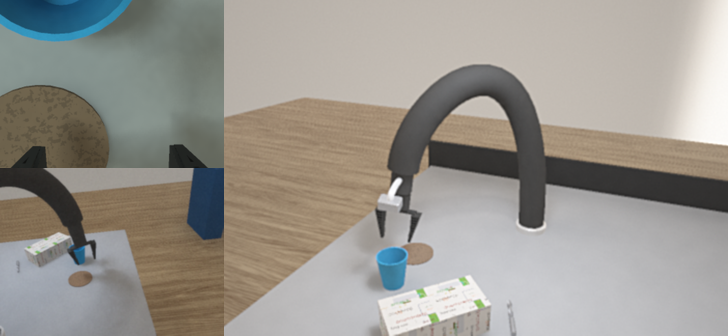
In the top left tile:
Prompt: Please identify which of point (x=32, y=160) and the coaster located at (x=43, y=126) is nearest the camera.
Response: point (x=32, y=160)

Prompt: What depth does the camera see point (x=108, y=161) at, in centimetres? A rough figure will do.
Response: 22

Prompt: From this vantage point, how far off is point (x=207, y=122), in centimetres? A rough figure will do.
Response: 22

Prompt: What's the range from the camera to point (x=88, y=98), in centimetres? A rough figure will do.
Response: 20

